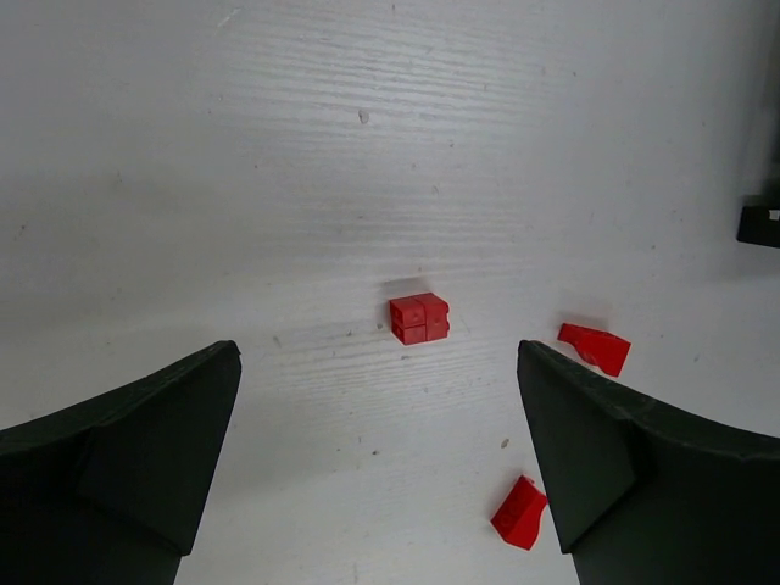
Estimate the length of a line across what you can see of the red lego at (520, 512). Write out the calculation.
Actual span ≈ 2.0 cm
Endpoints: (505, 502), (539, 525)
Span in pixels = √((539 − 505)² + (525 − 502)²) = 41 px
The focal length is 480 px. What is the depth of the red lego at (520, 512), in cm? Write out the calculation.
Depth = focal length × actual span ÷ span in pixels = 480 × 2.0 ÷ 41 = 23.4 cm
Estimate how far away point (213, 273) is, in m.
0.179
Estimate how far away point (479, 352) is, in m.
0.227
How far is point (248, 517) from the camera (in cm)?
21.2
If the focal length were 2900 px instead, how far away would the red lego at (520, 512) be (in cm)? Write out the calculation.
Depth = focal length × actual span ÷ span in pixels = 2900 × 2.0 ÷ 41 = 141.5 cm
